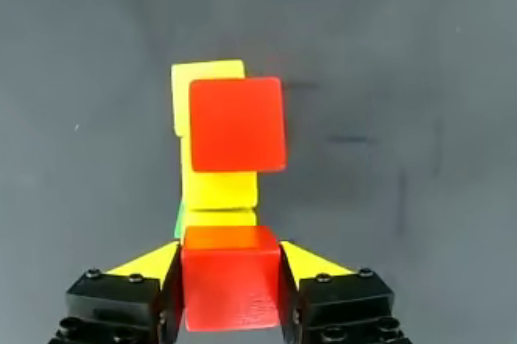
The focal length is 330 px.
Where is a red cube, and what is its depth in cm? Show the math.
Location: (237, 114)
Edge pixels: (190, 126), (283, 123)
Apparent size = √((283 − 190)² + (126 − 123)²) = 93 px
True size ≈ 3.0 cm
Depth = focal length × true size / apparent size = 330 × 3.0 / 93 = 10.6 cm
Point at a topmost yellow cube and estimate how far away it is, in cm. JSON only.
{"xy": [209, 69], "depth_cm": 13.6}
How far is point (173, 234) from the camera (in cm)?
21.4
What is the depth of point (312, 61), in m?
0.227
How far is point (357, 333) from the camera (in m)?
0.062
